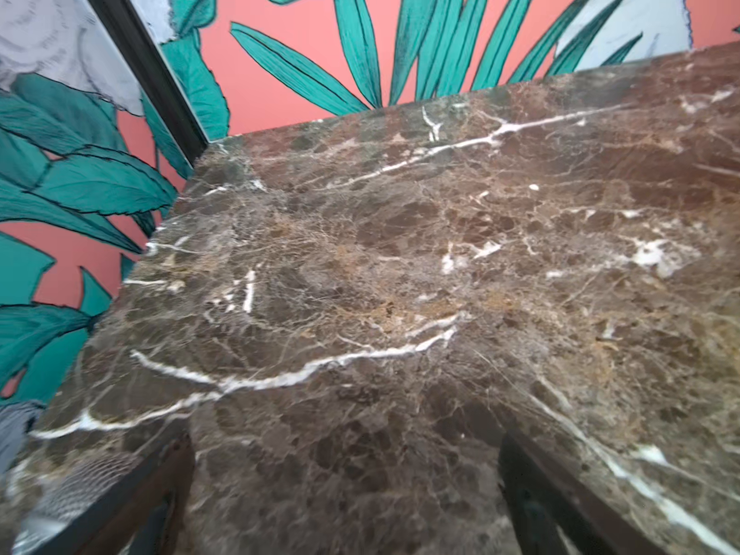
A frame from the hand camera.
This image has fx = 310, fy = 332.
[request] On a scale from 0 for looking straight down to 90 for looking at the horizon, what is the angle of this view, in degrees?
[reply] Around 39 degrees
